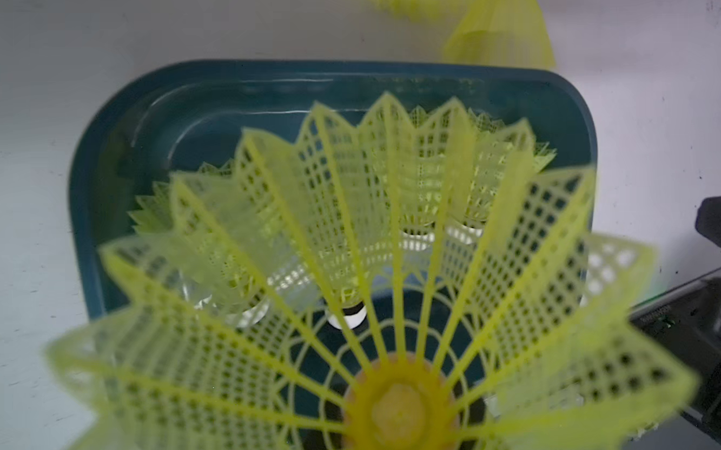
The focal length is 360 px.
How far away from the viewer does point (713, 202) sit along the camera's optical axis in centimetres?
13.8

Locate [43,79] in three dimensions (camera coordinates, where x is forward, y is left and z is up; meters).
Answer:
(0.174, 0.138, 0.061)

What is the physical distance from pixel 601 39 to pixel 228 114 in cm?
26.7

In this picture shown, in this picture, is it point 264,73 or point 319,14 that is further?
point 319,14

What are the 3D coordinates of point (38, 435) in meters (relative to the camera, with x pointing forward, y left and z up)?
(0.215, 0.161, -0.098)

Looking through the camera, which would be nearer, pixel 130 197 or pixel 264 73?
pixel 264 73

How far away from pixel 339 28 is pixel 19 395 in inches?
9.32

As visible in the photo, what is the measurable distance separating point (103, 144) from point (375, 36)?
0.142 meters

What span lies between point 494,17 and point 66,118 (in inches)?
8.29

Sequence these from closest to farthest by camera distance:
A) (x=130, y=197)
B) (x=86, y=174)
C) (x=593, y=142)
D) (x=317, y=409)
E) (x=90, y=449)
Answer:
1. (x=90, y=449)
2. (x=317, y=409)
3. (x=86, y=174)
4. (x=130, y=197)
5. (x=593, y=142)

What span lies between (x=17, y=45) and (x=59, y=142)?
4.0 cm

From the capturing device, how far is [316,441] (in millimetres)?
87

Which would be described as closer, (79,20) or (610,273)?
(610,273)

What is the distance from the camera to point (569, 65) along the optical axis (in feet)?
0.803

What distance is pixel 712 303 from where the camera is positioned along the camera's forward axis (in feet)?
0.292

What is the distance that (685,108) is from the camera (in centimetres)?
29.0

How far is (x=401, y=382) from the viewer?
0.242 ft

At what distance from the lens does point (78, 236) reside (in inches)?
5.37

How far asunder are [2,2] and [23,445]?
0.197 metres

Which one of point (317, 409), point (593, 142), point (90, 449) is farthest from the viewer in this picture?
point (593, 142)

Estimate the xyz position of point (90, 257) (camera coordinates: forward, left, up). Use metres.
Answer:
(0.139, 0.091, -0.010)

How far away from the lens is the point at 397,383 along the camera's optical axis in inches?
2.91

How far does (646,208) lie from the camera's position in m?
0.307
